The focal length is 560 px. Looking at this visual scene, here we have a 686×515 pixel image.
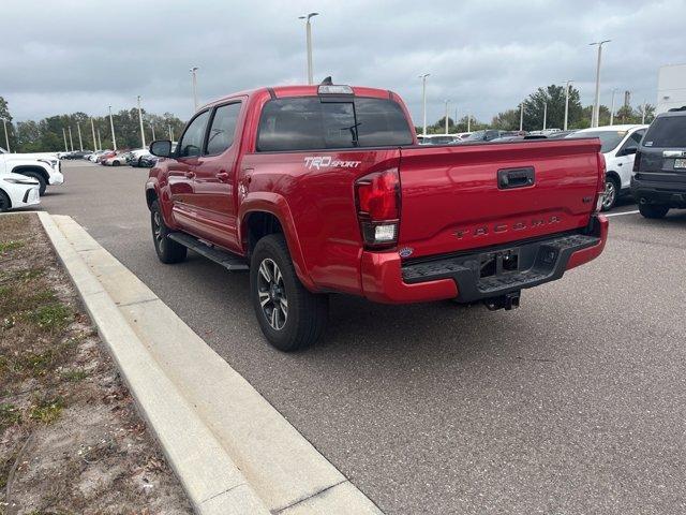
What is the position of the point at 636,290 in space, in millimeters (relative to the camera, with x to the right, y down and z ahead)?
(2865, 319, 5484)

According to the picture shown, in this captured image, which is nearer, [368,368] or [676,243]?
[368,368]

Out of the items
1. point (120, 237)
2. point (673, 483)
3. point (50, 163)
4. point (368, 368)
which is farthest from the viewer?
point (50, 163)

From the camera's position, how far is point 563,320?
4.68m

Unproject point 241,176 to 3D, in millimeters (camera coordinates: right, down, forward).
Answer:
(-799, -639, 4430)

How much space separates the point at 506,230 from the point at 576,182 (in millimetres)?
686

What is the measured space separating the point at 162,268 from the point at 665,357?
18.2 feet

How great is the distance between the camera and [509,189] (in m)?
3.46

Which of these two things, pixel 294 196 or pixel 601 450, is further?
pixel 294 196

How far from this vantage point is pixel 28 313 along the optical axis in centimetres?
486

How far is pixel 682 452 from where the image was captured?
278 cm

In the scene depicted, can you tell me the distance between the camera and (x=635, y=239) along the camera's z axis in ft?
26.5

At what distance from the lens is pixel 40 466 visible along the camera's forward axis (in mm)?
2756

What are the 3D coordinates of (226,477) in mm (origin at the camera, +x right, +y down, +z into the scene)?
(-520, 985, 2510)

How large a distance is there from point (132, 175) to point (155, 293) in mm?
28804

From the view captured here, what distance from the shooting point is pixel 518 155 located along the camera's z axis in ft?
11.4

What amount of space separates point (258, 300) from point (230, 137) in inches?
59.4

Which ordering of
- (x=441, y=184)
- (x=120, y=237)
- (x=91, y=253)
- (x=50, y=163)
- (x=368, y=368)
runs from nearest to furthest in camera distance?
1. (x=441, y=184)
2. (x=368, y=368)
3. (x=91, y=253)
4. (x=120, y=237)
5. (x=50, y=163)

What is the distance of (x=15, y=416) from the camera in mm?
3207

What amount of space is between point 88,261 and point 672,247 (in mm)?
7650

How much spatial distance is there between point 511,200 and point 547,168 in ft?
1.21

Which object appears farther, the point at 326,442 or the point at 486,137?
the point at 486,137

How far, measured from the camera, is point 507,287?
3439mm
